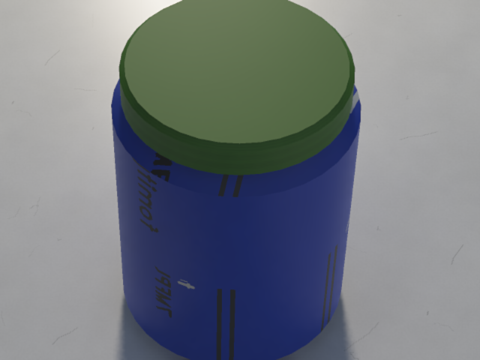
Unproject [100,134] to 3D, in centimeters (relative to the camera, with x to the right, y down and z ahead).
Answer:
(-6.3, -2.0, 63.0)

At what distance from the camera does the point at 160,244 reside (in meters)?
0.50

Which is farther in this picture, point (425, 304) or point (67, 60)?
point (67, 60)

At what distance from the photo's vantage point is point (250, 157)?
45.8 cm

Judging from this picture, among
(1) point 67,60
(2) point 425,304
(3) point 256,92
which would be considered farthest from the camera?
(1) point 67,60

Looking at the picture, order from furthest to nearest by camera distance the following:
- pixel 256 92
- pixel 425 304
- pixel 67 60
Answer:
pixel 67 60 > pixel 425 304 > pixel 256 92

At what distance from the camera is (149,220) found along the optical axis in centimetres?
49.3

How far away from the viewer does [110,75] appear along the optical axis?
657 millimetres

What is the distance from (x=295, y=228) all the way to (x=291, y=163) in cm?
3.0

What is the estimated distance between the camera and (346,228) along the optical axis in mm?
527

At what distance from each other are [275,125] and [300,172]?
0.02 meters

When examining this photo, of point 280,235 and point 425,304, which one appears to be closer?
point 280,235

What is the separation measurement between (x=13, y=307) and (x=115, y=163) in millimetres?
94

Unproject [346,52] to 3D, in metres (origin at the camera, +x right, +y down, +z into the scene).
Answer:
(0.037, -0.044, 0.487)

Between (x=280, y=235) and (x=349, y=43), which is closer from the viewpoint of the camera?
(x=280, y=235)

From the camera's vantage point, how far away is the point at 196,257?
493 millimetres

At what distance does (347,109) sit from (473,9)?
0.24m

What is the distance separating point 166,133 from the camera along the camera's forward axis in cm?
46.1

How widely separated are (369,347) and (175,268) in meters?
0.10

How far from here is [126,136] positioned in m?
0.48

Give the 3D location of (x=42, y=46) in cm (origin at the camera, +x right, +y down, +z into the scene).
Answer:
(-9.5, -6.4, 67.0)

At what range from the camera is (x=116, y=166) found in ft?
1.65

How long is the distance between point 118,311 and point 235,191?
117 mm
